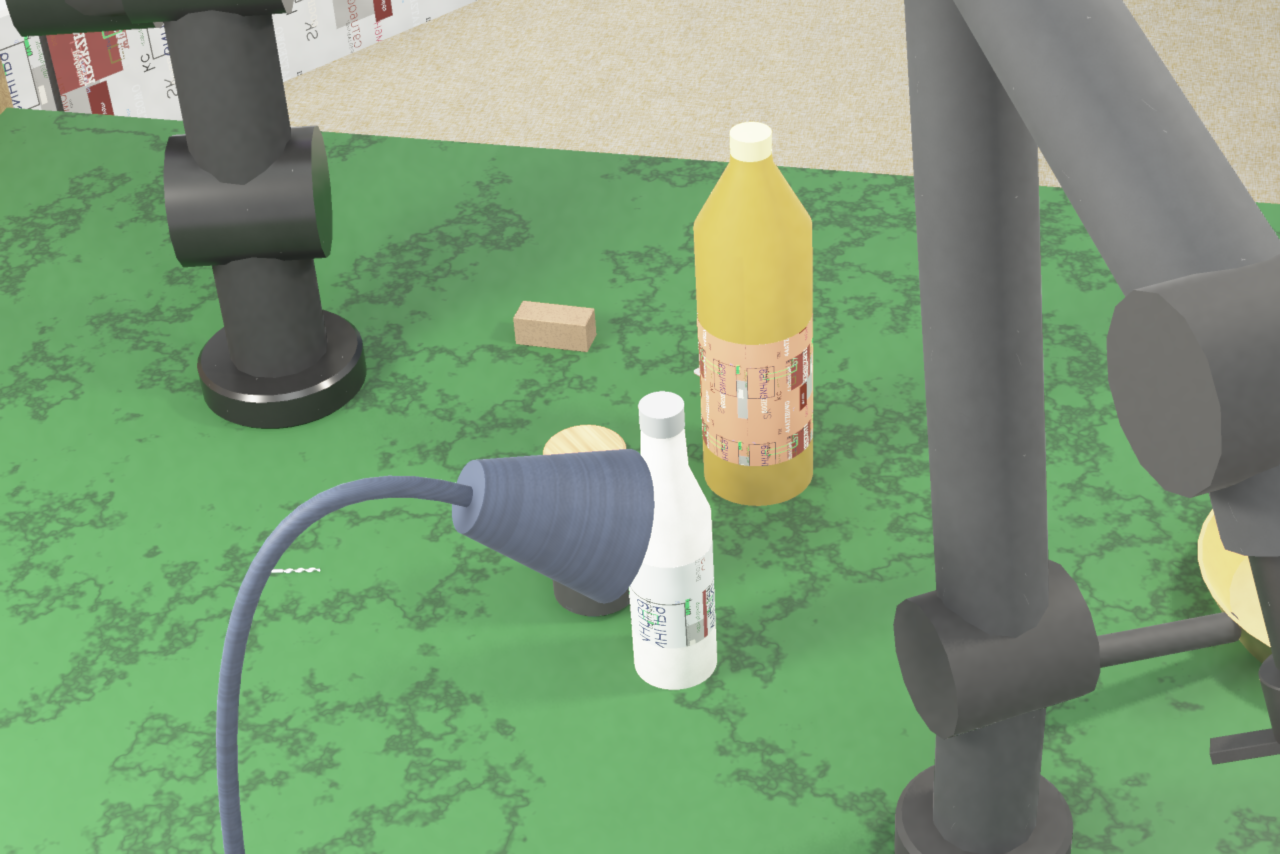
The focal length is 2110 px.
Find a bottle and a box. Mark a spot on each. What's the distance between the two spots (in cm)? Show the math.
Bottle: at (755, 328), depth ≈ 157.3 cm
Box: at (555, 326), depth ≈ 185.0 cm
Offset in the image plane ≈ 16.1 cm
Depth offset = 185.0 - 157.3 = 27.7 cm
Total distance = √(offset in the image plane² + depth offset²) = √(16.1² + 27.7²) = 32.0 cm
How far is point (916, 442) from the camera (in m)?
1.730
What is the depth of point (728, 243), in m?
1.539
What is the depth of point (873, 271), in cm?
193.8
